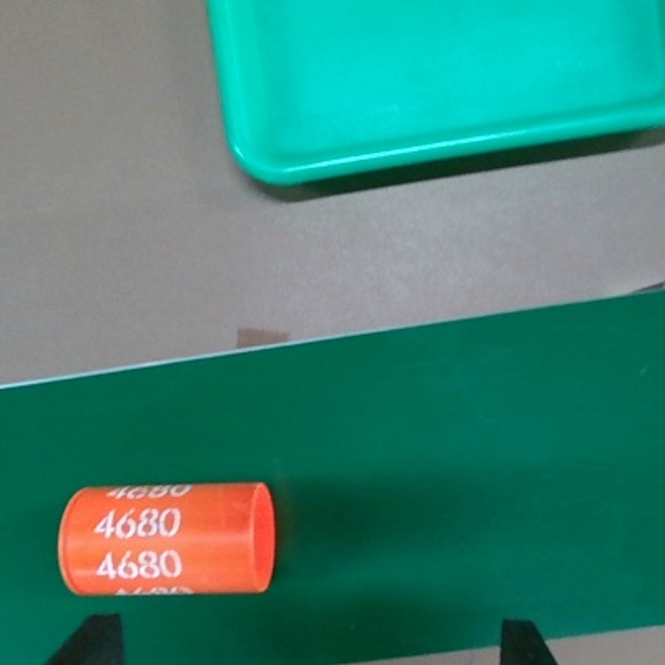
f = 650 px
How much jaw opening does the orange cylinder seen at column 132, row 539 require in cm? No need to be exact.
4 cm.
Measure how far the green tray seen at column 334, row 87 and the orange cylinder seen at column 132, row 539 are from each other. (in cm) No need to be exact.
26 cm.
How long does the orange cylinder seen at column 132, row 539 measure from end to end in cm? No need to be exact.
9 cm.
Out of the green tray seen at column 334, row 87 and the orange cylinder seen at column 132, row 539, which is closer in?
The orange cylinder.
